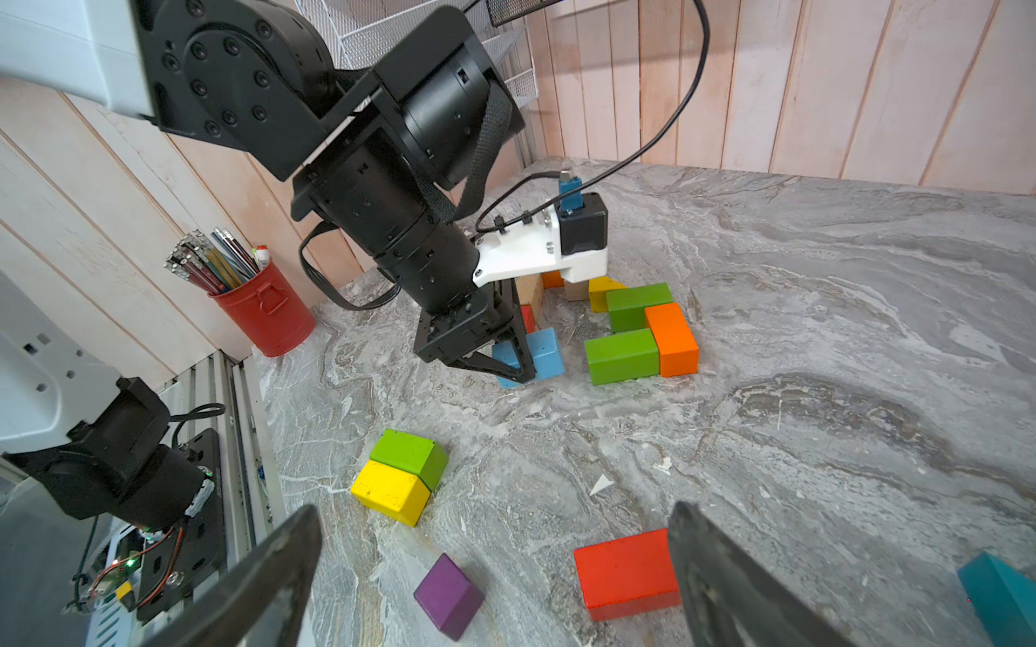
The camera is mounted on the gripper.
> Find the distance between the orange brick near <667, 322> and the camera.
33.1 centimeters
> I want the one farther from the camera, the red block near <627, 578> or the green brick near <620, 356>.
the green brick
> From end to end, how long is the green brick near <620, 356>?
6.0 centimeters
